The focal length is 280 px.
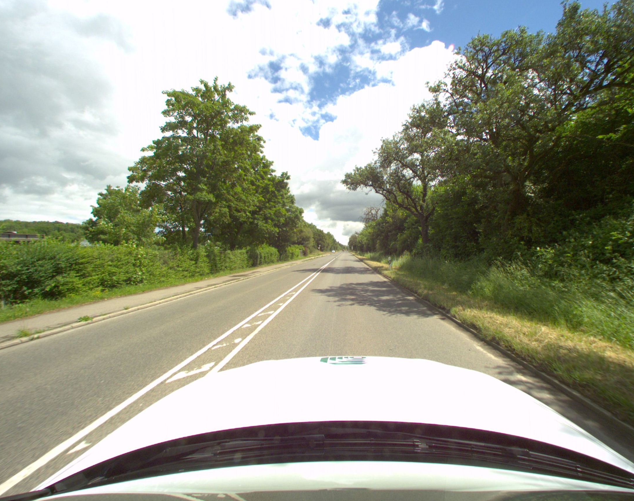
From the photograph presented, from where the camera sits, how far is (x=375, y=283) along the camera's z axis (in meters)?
12.9

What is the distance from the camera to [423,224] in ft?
70.7

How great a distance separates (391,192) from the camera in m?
21.8

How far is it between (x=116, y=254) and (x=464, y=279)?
1472cm

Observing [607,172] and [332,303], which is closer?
[332,303]

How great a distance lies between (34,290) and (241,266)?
1819 cm

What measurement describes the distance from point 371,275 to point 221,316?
36.6ft

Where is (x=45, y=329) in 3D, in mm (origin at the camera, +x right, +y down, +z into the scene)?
(-5911, 1717, 6745)

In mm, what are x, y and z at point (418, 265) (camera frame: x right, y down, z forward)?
(5832, 836, 15624)

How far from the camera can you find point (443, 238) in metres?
19.1

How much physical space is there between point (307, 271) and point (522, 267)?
15.6 meters

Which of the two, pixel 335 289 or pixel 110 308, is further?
pixel 335 289

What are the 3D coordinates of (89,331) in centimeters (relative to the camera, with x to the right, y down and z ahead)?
(-491, 174, 660)

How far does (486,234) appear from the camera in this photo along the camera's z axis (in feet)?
39.7

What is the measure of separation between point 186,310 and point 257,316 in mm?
2869

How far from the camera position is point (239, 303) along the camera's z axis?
9.08 m

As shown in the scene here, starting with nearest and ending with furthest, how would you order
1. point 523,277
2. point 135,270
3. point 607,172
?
1. point 523,277
2. point 607,172
3. point 135,270

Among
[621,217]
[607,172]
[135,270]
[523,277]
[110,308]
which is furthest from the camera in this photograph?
[135,270]

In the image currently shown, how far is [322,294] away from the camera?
33.4 feet

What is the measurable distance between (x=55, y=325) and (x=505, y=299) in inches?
440

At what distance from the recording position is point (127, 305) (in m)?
9.70

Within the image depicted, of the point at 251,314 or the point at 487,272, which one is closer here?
the point at 251,314

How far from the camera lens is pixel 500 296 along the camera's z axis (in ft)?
23.0
